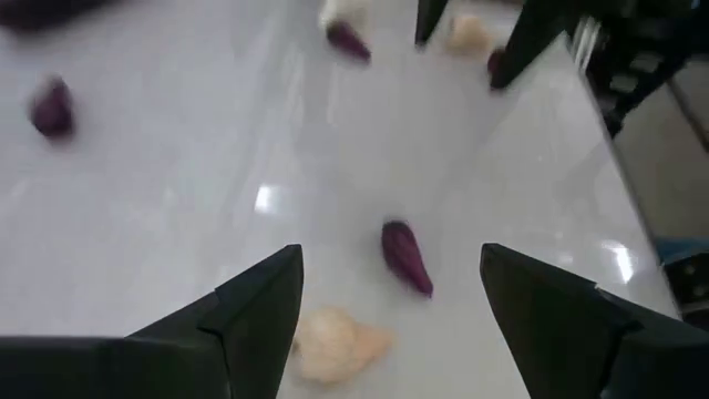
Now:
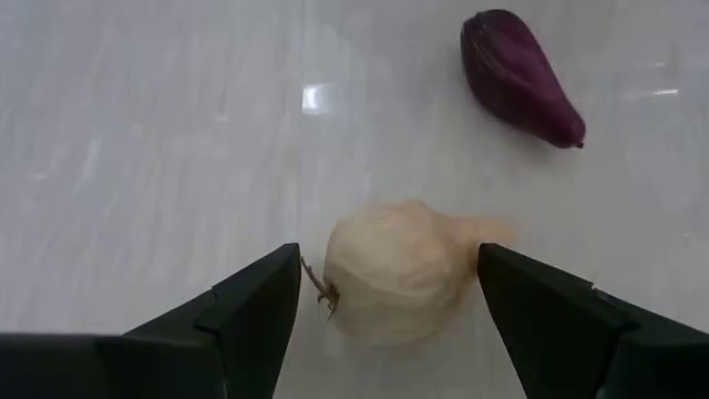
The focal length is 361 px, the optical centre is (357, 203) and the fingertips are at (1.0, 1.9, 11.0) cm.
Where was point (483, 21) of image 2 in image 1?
[395, 228]
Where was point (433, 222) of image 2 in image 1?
[350, 323]
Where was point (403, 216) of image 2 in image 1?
[336, 314]
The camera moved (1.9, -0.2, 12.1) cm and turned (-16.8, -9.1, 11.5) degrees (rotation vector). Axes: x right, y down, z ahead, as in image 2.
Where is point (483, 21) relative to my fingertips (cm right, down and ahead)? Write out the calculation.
In image 1: (395, 228)
Lens distortion: small
Corrected for the turn = (395, 228) rotated by (16.8, 9.1, -11.5) degrees = (450, 106)
Shift in y = 106 - 21 = 85 px
Pixels from centre = 106 - 203 = -97 px
Depth = (focal length * move down - pixels from centre * move ahead) / shift = (361 * (-0.2) - (-97) * 12.1) / 85 = (-72.2 - (-1173.7)) / 85 = 1101.5 / 85 = 13.0 cm
Right of the camera = (x - centre x) * depth / focal length = (483 - 357) * 13.0 / 361 = 4.5 cm
Down from the camera = (y - centre y) * depth / focal length = (21 - 203) * 13.0 / 361 = -6.6 cm
From the fingertips = (right, down, depth) - fingertips = (4.5, -6.6, 13.0) - (1.0, 1.9, 11.0) = (3.5, -8.5, 2.0) cm
Would the fingertips close on that exact spot? no
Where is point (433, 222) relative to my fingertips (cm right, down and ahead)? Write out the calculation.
In image 1: (350, 323)
Lens distortion: small, but the shift is too small to rely on once the turn is undone
Depth: about 10.7 cm
Right of the camera = (x - centre x) * depth / focal length = (433 - 357) * 10.7 / 361 = 2.3 cm
Down from the camera = (y - centre y) * depth / focal length = (222 - 203) * 10.7 / 361 = 0.6 cm
From the fingertips = (right, down, depth) - fingertips = (2.3, 0.6, 10.7) - (1.0, 1.9, 11.0) = (1.3, -1.3, -0.3) cm
Would the fingertips close on that exact spot? maybe
